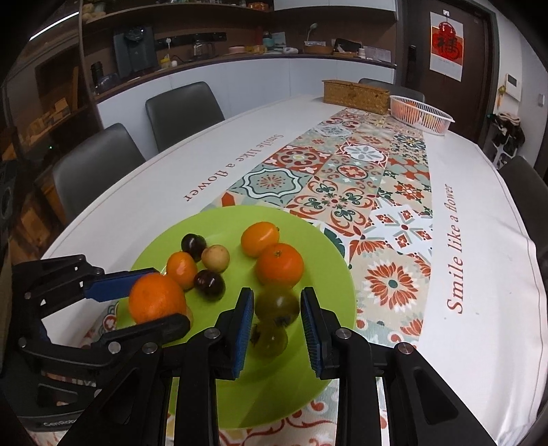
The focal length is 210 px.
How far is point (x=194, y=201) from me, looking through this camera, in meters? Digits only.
0.289

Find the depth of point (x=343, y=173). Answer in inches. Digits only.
12.5

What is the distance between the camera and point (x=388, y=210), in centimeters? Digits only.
25.3

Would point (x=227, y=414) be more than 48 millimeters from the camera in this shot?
yes

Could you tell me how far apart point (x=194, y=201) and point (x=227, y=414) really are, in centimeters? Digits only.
26.8

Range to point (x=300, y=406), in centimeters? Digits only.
10.3

